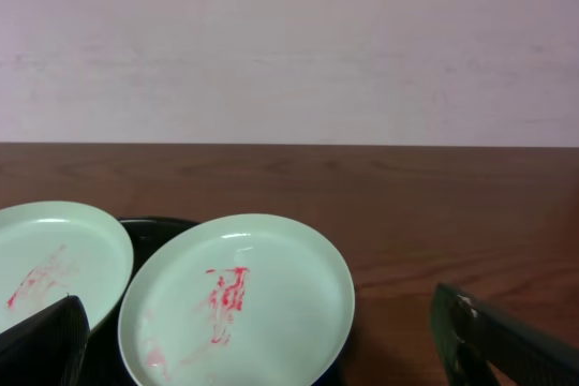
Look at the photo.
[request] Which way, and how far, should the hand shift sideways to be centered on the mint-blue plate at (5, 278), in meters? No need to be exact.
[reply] 0.22 m to the left
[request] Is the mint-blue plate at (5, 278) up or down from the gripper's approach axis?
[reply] down
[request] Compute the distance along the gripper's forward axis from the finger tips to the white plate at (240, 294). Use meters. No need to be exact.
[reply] 0.16 m
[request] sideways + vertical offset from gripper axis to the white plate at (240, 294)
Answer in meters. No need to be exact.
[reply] 0.01 m to the left, then 0.13 m down
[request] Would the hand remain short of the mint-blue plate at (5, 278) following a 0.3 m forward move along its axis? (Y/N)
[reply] N
